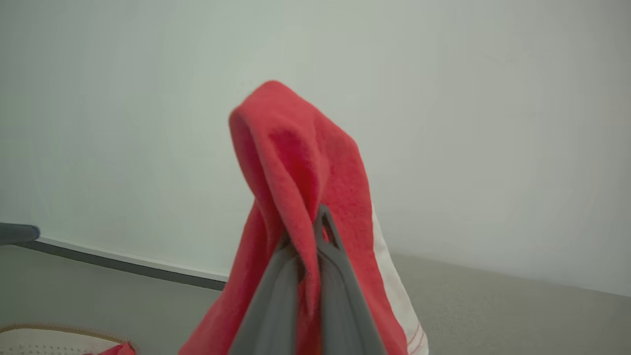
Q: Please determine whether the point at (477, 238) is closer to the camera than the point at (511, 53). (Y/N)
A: N
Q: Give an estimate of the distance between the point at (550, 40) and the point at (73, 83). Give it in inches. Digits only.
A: 46
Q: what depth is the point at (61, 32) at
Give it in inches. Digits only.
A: 22
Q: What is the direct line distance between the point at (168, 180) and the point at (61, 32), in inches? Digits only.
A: 18
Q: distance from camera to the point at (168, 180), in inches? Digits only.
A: 26
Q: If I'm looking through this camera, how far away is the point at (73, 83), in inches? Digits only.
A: 23
